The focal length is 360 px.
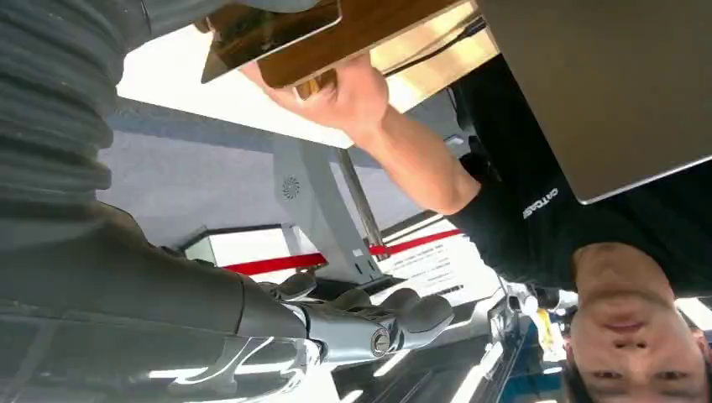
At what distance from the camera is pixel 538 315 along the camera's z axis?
73.40 inches

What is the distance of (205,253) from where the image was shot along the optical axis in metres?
3.328

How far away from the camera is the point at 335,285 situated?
1374 millimetres

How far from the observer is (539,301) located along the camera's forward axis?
1.808m

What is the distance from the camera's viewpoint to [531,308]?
1.779 metres

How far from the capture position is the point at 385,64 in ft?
1.434
